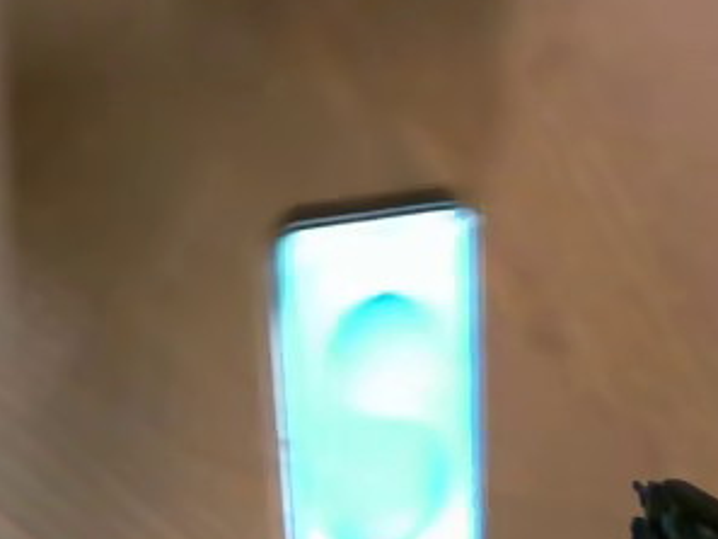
Query: Can you tell how far the spot at pixel <255, 329> is from the camera in m?
Result: 0.247
Query: Give the 3D distance separating the phone at <380, 414> and the spot at pixel <670, 525>. Measure in m.
Result: 0.176
Query: Estimate how far from the lens the spot at pixel <325, 80> is. Measure in m.
Result: 0.243
